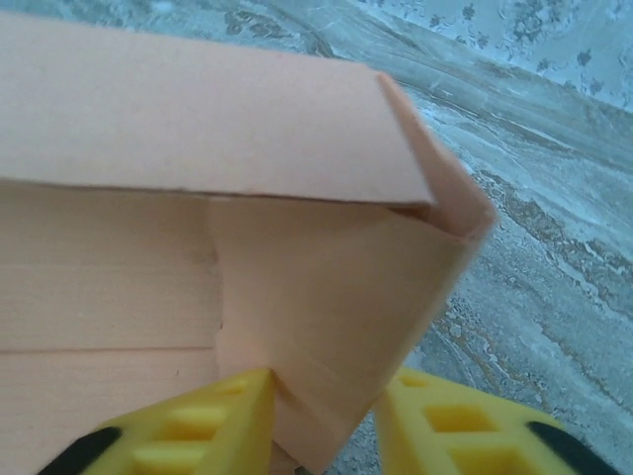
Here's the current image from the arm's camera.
Q: in the gripper's frame, how should the end effector translate to align with the box seen at (326,298)? Measure in cm.
=> Right by 0.0 centimeters and up by 3.5 centimeters
